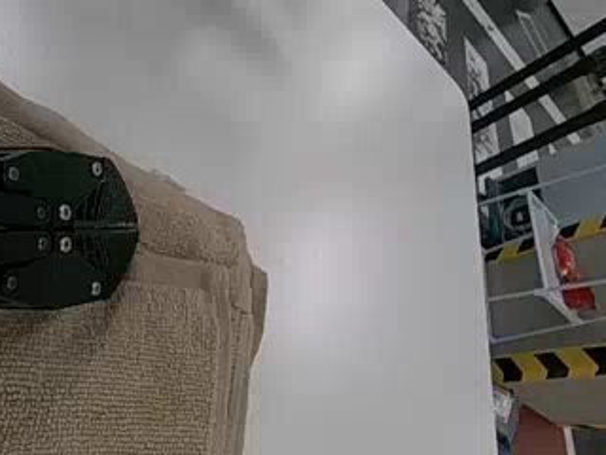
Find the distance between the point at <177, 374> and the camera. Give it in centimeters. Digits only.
21.2
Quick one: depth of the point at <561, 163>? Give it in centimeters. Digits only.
230.9
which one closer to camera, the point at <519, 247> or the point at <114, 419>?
point at <114, 419>
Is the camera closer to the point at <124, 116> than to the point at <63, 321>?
No.
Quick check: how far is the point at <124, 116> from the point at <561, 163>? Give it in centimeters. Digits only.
255.8
